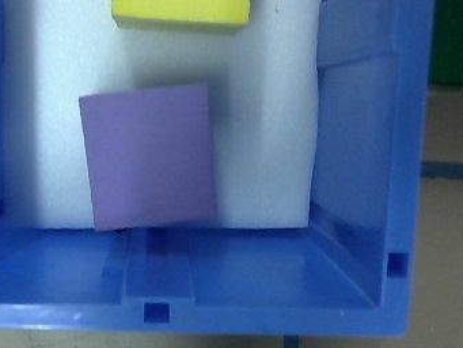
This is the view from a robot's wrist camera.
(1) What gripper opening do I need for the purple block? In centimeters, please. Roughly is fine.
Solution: 6 centimetres
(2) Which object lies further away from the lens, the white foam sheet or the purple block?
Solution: the white foam sheet
